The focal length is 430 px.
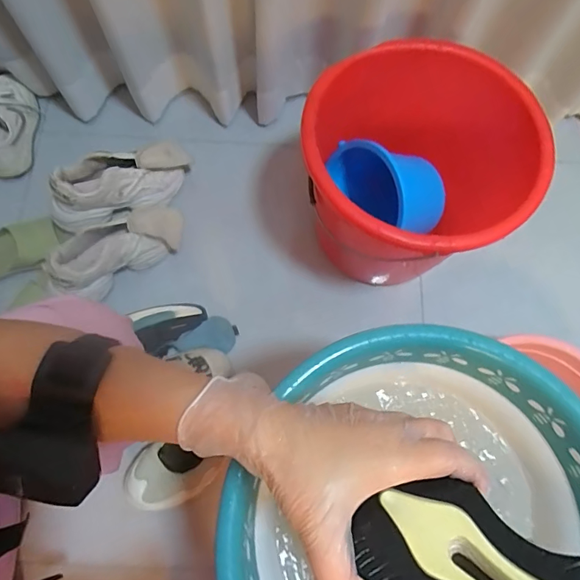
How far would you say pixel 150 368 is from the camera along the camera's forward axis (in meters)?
0.276

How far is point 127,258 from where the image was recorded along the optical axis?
0.734 m

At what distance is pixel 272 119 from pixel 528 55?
471 mm

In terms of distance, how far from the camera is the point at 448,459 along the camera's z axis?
251mm

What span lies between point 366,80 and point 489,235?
0.984ft

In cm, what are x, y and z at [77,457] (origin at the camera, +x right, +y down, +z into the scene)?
(-11.5, 9.1, 23.2)

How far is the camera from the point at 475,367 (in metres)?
0.435

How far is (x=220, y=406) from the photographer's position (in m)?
0.261

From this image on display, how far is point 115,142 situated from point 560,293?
3.256 ft

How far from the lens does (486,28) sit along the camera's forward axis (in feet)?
2.280

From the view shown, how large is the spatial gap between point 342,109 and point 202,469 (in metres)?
0.611

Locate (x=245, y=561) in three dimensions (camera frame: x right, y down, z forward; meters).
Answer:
(-0.038, 0.231, 0.364)

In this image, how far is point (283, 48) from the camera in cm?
81.2

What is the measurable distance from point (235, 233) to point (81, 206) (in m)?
0.417

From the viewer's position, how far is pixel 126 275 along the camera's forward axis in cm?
78.8

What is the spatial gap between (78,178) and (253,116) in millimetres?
365

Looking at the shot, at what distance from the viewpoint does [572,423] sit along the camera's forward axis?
404 mm

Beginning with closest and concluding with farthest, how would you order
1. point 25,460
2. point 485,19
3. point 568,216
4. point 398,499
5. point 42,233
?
point 25,460 → point 398,499 → point 485,19 → point 42,233 → point 568,216

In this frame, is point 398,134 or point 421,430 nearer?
point 421,430

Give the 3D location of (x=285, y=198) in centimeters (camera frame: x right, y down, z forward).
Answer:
(-1.1, -22.1, 103.2)

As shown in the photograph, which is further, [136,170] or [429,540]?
[136,170]

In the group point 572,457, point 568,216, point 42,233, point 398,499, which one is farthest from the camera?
point 568,216

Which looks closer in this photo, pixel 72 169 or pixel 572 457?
pixel 572 457
